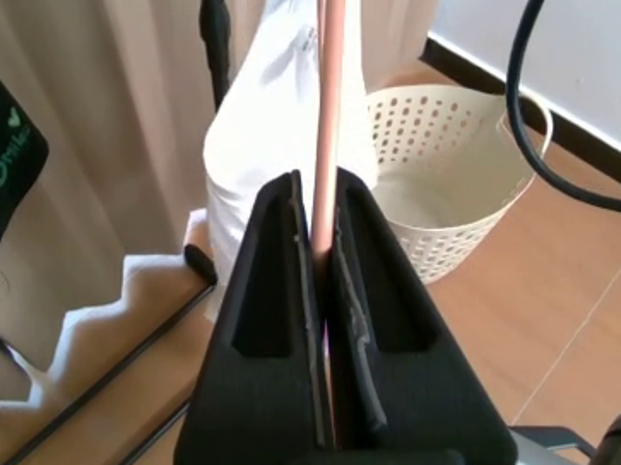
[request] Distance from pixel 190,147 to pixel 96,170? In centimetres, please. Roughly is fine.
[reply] 23 cm
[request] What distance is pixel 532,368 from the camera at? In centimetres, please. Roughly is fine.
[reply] 135 cm
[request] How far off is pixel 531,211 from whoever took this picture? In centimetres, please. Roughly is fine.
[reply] 158 cm
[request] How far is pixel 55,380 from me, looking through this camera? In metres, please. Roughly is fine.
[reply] 1.21 m
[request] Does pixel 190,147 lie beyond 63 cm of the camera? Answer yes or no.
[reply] yes
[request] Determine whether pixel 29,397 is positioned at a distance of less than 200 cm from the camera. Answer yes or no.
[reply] yes
